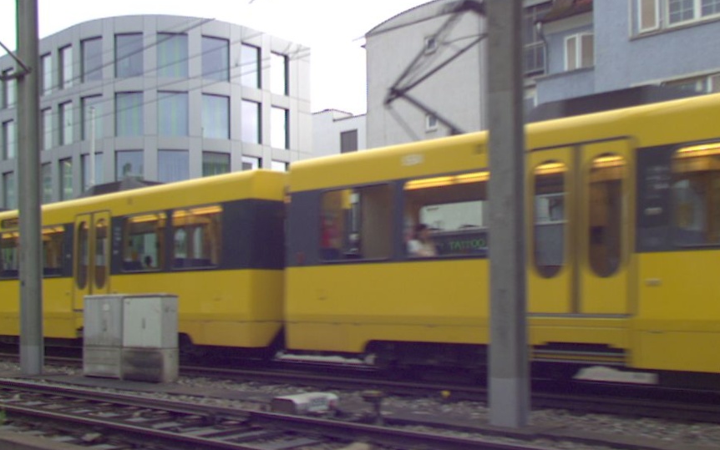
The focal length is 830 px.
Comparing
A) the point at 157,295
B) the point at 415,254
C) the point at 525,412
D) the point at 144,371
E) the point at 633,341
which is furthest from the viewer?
the point at 157,295

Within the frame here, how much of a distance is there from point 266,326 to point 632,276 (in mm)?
6299

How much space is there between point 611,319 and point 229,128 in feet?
148

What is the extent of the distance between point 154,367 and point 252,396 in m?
2.45

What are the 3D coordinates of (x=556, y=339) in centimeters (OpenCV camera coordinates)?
(239, 136, 1013)

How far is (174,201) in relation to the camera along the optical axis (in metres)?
15.6

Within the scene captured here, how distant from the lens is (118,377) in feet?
45.0

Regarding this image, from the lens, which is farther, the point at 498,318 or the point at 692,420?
the point at 498,318

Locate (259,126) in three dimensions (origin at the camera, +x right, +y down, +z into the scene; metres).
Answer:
(-6.54, -6.17, 54.48)

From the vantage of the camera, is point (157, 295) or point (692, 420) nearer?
point (692, 420)

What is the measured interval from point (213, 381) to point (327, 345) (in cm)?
207

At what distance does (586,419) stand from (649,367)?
90cm

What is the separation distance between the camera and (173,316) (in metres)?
13.2

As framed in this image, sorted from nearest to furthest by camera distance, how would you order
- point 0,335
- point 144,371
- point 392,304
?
1. point 392,304
2. point 144,371
3. point 0,335

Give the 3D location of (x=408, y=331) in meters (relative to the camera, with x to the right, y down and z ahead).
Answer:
(0.67, 1.46, 11.65)

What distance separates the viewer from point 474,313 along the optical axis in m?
10.9

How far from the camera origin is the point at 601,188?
9948 millimetres

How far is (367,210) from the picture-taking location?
40.6ft

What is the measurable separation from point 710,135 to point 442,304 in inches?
156

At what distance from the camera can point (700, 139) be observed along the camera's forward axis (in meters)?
9.23

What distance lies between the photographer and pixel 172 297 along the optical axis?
522 inches

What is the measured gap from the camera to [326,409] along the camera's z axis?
990cm

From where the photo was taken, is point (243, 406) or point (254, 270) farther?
point (254, 270)
